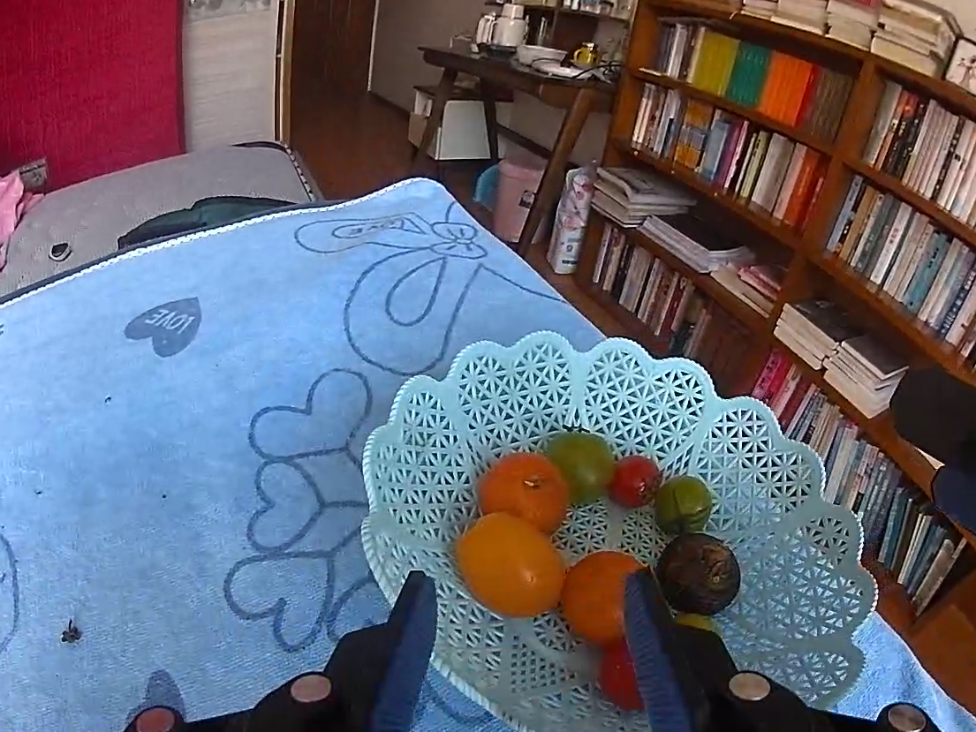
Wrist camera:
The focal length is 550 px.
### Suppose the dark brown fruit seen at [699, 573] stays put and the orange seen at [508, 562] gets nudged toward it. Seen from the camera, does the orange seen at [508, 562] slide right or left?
right

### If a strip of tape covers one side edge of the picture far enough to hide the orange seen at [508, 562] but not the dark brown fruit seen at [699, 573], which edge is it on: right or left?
left

